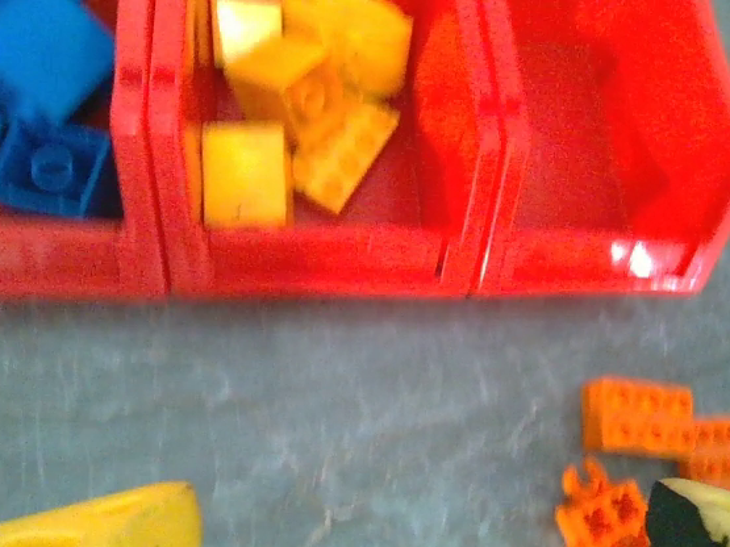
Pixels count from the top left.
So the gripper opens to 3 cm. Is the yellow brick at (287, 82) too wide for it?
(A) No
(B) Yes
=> B
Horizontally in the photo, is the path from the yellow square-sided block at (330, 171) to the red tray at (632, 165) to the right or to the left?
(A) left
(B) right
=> B
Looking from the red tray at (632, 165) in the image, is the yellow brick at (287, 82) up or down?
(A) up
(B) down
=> A
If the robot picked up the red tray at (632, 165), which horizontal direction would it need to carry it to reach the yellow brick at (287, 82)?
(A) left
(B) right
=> A
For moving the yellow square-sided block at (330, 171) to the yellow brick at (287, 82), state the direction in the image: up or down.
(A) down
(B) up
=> B
